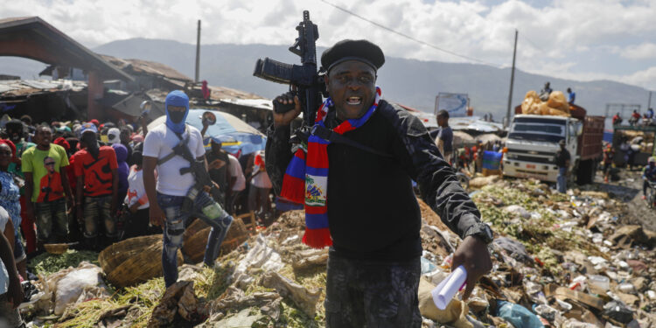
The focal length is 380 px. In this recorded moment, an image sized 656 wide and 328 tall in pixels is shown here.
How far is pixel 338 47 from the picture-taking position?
1.89 meters

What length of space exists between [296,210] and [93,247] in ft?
10.1

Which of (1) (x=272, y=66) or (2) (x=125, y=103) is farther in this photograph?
(2) (x=125, y=103)

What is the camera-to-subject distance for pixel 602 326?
4797 mm

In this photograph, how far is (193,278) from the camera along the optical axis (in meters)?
3.92

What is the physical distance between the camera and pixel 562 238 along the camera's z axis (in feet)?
25.4

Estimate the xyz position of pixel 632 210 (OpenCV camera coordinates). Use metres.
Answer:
(9.42, 1.43, 11.80)

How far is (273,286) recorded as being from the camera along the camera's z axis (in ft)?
11.4

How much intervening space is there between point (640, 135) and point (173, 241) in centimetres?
3661

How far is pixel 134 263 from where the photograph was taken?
4105 mm

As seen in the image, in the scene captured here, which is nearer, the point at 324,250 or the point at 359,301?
the point at 359,301

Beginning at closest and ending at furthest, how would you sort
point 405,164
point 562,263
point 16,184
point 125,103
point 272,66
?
point 405,164
point 272,66
point 16,184
point 562,263
point 125,103

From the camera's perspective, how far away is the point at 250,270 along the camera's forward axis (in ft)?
13.0

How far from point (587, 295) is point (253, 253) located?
14.6ft

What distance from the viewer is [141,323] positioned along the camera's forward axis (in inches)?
129

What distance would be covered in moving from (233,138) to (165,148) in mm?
5717

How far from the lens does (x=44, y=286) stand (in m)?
3.68

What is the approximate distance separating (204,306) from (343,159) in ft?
7.40

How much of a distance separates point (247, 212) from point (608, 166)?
1944 centimetres

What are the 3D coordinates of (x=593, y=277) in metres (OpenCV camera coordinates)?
(4.17, 1.79, 6.00)

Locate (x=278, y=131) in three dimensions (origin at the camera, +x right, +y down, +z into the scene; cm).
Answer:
(-27, -18, 212)

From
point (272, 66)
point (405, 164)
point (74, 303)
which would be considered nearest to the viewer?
point (405, 164)

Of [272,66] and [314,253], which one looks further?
[314,253]
